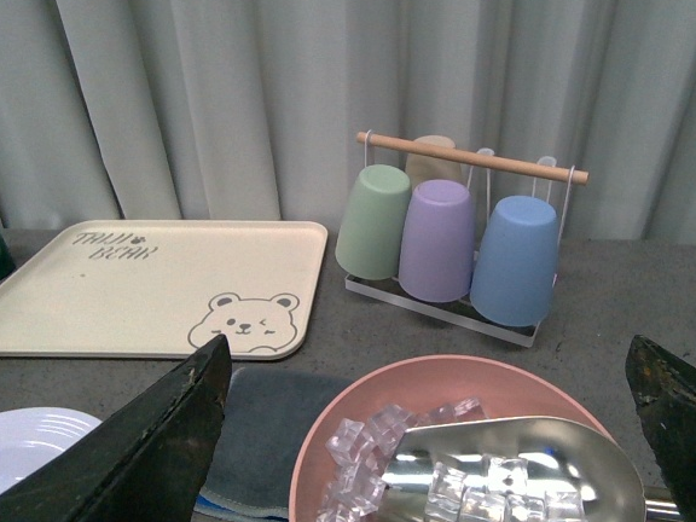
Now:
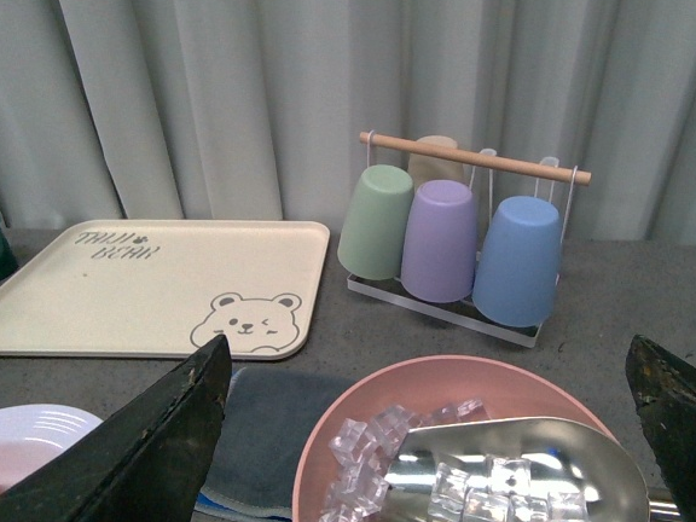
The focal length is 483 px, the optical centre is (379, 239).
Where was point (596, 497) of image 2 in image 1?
[593, 496]
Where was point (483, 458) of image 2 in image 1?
[480, 458]
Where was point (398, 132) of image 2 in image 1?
[395, 132]
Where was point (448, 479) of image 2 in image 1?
[445, 478]
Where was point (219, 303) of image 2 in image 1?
[217, 303]
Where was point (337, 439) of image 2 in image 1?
[334, 439]
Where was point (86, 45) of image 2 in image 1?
[83, 45]
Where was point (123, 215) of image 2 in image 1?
[121, 216]
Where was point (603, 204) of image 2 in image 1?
[601, 204]
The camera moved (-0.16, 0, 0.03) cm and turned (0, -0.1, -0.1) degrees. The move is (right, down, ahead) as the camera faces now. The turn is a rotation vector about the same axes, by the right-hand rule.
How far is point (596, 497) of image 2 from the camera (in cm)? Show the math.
Same point in image 1: (593, 496)
Lens distortion: small
Without the rotation = (593, 496) rotated by (0, 0.1, 0.1) degrees = (594, 497)
Parallax in x = 594 - 596 = -2 px, too small to triangulate
Depth by eye ~ 27.6 cm
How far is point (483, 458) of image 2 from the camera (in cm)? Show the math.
Same point in image 1: (480, 458)
Lens distortion: small
Without the rotation = (480, 458) rotated by (0, 0.1, 0.1) degrees = (480, 458)
Parallax in x = 480 - 483 = -3 px, too small to triangulate
Depth by eye ~ 30.0 cm
